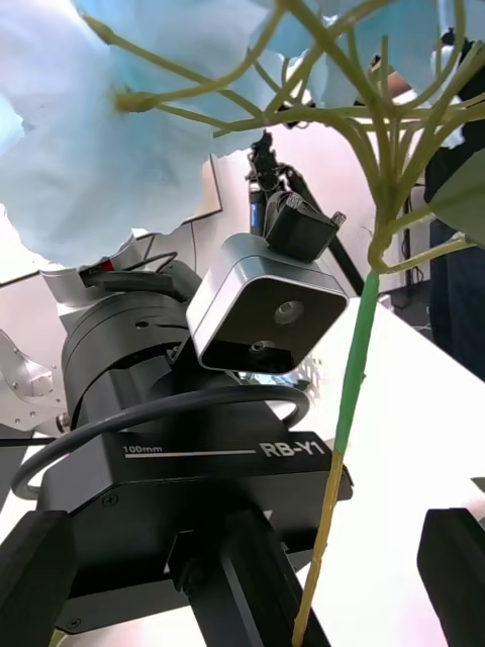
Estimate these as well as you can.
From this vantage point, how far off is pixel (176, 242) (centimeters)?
about 205.2 centimeters
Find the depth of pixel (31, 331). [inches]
about 86.0 inches
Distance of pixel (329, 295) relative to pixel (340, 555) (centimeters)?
about 38.0 centimeters
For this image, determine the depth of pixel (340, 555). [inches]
about 16.1 inches
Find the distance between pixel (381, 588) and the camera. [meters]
about 0.372 meters
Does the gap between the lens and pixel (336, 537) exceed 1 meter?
no
